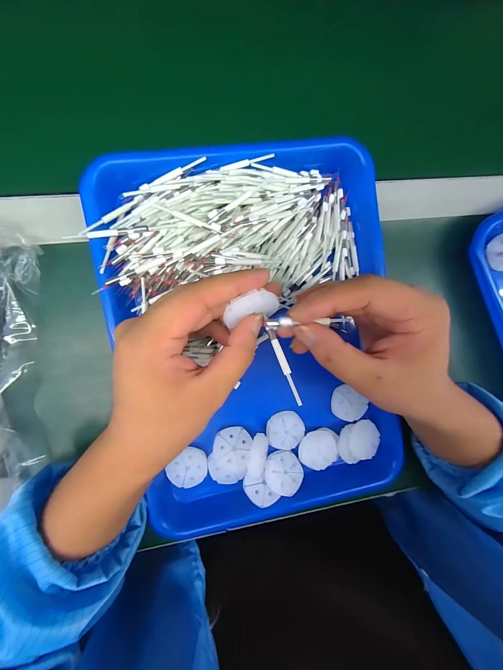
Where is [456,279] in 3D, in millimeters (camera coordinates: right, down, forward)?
(231, -64, 308)

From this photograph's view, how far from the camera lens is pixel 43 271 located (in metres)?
0.23

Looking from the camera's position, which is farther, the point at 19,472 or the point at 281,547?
the point at 281,547

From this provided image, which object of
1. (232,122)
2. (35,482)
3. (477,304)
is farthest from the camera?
(232,122)

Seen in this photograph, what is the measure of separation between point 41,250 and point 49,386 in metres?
0.12

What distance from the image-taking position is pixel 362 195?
0.819 feet

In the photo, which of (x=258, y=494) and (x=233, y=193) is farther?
(x=258, y=494)

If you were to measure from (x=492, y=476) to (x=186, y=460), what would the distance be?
0.26 m

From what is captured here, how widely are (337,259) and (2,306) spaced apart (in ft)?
0.96

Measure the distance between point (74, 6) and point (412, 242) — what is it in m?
0.79

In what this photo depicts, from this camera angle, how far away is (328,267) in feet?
0.86

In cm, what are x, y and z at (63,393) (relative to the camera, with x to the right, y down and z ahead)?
(-17.7, 5.4, 24.9)

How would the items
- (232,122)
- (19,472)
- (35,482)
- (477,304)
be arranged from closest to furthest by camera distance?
1. (35,482)
2. (19,472)
3. (477,304)
4. (232,122)

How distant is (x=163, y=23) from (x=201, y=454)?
85.7 cm

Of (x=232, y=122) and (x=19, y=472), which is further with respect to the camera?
(x=232, y=122)

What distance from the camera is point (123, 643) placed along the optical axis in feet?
0.68

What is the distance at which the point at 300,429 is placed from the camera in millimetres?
270

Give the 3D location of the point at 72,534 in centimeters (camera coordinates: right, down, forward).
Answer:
(-11.6, 12.9, 17.5)

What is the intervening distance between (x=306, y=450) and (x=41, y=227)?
0.32 metres

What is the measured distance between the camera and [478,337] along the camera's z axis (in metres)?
0.33

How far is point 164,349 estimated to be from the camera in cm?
14.5

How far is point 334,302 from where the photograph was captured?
16.4 centimetres

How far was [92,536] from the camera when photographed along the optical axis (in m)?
0.18
